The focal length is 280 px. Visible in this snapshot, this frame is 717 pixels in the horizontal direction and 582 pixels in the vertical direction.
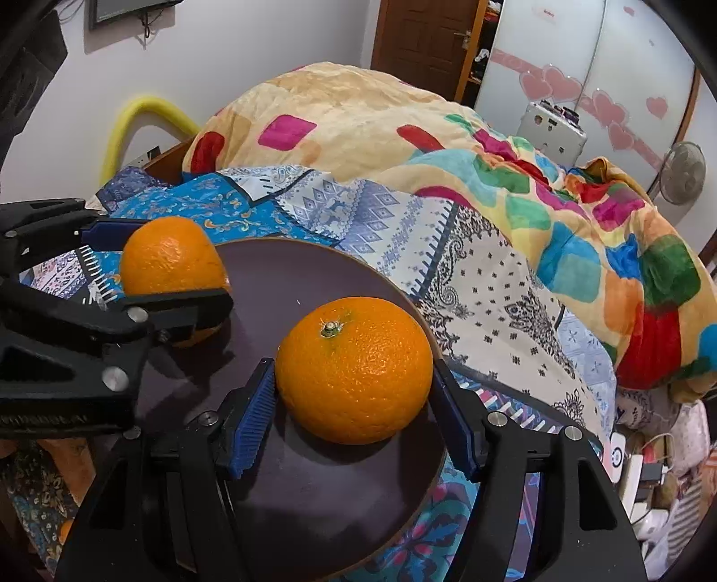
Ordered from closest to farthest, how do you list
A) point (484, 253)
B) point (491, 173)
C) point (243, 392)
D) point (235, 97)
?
point (243, 392) → point (484, 253) → point (491, 173) → point (235, 97)

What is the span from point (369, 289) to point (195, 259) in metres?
0.096

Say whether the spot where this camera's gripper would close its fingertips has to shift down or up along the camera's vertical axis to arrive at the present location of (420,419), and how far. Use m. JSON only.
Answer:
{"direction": "down", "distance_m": 0.021}

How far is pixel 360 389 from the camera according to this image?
0.086 metres

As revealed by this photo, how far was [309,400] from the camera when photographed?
0.089m

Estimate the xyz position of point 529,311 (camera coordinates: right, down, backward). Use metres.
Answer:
(0.167, 0.014, -0.221)

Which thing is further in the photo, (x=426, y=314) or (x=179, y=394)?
(x=426, y=314)

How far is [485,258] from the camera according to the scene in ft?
0.881

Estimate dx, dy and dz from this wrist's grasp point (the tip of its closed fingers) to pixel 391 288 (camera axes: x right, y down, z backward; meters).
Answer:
(0.023, -0.042, -0.031)

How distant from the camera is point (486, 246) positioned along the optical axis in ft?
0.884

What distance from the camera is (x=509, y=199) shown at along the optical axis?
36.4cm

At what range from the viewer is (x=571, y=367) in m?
0.177

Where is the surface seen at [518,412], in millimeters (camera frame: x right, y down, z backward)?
(100, 68, -133)

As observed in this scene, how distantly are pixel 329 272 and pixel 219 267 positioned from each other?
69 mm

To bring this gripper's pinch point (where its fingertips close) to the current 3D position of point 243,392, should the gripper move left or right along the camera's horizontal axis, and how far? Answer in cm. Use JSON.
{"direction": "left", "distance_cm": 3.8}

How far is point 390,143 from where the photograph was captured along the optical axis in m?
0.379

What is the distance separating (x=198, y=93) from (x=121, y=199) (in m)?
0.964

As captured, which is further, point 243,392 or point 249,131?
point 249,131

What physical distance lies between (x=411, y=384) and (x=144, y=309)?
0.312 feet

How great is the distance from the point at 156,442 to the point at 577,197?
0.938 m

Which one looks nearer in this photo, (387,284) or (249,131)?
(387,284)

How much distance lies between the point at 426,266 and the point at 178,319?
0.724 feet

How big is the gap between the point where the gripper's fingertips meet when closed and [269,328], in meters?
0.056

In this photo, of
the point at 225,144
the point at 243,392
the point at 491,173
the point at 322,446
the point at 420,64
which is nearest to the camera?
the point at 243,392

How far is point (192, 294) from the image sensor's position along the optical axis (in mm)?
93

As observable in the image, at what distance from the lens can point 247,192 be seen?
0.310m

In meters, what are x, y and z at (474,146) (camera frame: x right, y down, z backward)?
(0.279, -0.340, -0.513)
